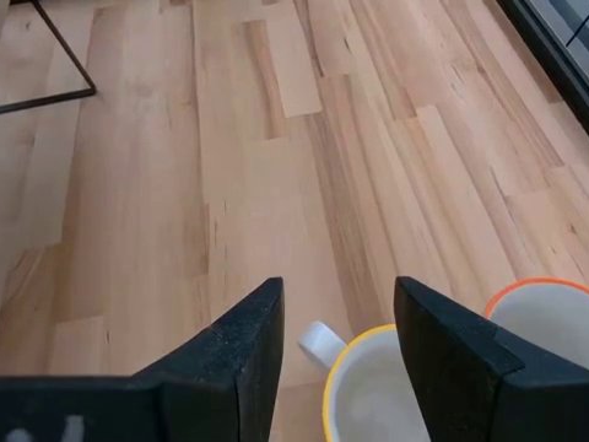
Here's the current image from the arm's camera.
What's the distance from the claw tips to the mug at column 550, row 311? Give it in inches. Digits only.
7
